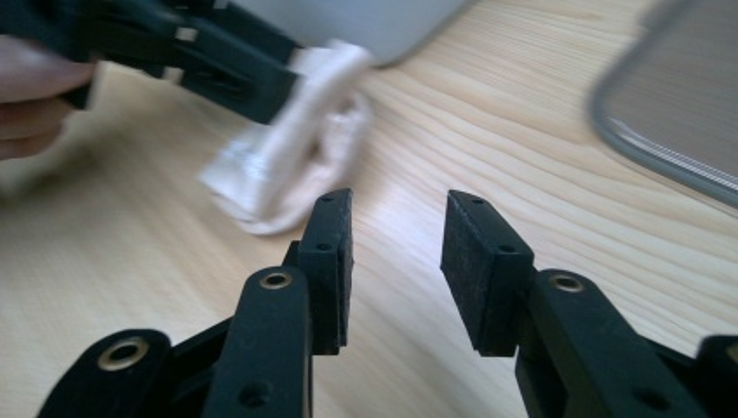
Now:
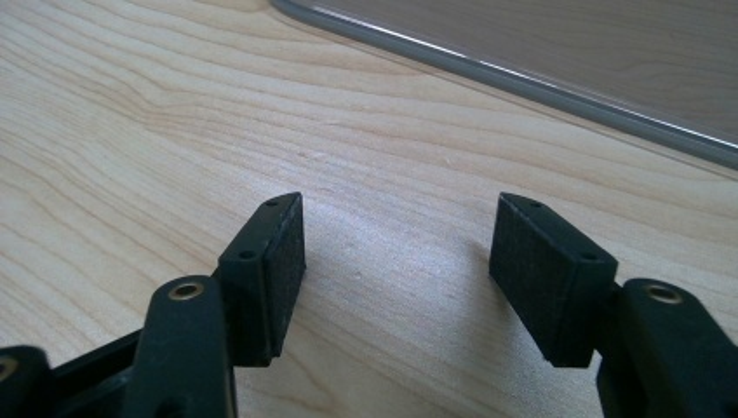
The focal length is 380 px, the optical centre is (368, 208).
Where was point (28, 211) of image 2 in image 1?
[421, 320]
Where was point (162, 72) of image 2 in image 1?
[509, 198]
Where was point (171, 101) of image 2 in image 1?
[524, 231]
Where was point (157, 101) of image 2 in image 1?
hidden
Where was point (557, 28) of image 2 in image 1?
out of view
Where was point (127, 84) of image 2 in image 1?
hidden
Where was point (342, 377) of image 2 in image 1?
out of view
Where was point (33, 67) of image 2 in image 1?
[396, 173]
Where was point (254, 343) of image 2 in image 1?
on the gripper
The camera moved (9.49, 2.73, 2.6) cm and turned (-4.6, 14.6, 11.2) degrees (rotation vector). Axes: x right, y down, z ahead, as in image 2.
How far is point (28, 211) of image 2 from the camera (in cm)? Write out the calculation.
Match in image 1: (421, 320)
Lens distortion: small
With the camera's turn undone = (421, 320) rotated by (4.6, -14.6, -11.2) degrees = (341, 284)
Disparity in x = 341 - 28 = 313 px
Pixels from centre = 341 - 368 = -27 px
Depth = (focal length * move right - pixels from centre * move ahead) / disparity = (380 * 9.49 - (-27) * 2.6) / 313 = (3606.2 - (-70.2)) / 313 = 3676.4 / 313 = 11.7 cm
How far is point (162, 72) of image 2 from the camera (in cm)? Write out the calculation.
Match in image 1: (509, 198)
Lens distortion: small
With the camera's turn undone = (509, 198) rotated by (4.6, -14.6, -11.2) degrees = (400, 152)
Disparity in x = 400 - 162 = 238 px
Pixels from centre = 400 - 368 = 32 px
Depth = (focal length * move right - pixels from centre * move ahead) / disparity = (380 * 9.49 - 32 * 2.6) / 238 = (3606.2 - 83.2) / 238 = 3523 / 238 = 14.8 cm
